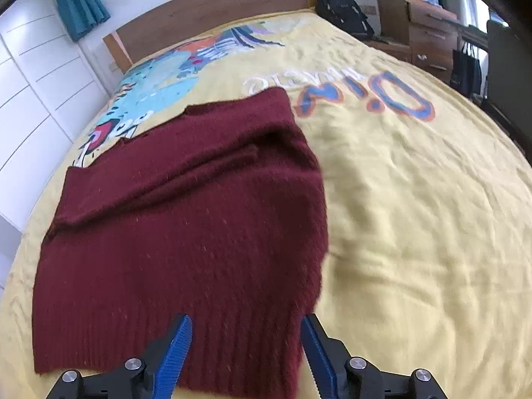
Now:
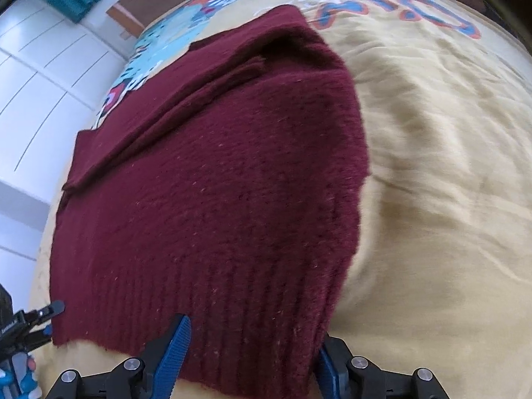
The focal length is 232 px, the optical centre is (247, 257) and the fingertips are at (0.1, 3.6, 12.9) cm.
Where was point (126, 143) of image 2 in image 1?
[130, 198]
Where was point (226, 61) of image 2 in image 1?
[228, 145]
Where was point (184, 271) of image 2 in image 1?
[200, 313]
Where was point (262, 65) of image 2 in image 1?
[256, 154]
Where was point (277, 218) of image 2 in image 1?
[269, 279]
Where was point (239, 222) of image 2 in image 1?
[243, 281]
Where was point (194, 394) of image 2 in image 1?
out of view
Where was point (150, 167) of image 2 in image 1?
[156, 225]
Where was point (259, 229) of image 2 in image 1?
[257, 286]
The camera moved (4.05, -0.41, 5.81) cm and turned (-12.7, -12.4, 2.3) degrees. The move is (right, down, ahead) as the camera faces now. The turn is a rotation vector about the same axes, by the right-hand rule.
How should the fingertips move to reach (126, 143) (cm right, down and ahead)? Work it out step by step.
Same point in image 1: (130, 198)
Lens distortion: too large to triangulate
Depth: about 21.2 cm
Right of the camera: about -13.6 cm
Down from the camera: about -12.7 cm
Offset = (right, down, depth) - fingertips = (-13.6, -12.7, 21.2) - (0.1, 3.6, 12.9) = (-13.7, -16.3, 8.3) cm
Is that point where the fingertips would close? no
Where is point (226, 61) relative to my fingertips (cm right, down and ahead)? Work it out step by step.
Same point in image 1: (228, 145)
Lens distortion: too large to triangulate
Depth: about 15.5 cm
Right of the camera: about -2.0 cm
Down from the camera: about -17.9 cm
Offset = (right, down, depth) - fingertips = (-2.0, -17.9, 15.5) - (0.1, 3.6, 12.9) = (-2.1, -21.5, 2.6) cm
Is that point where the fingertips would close? no
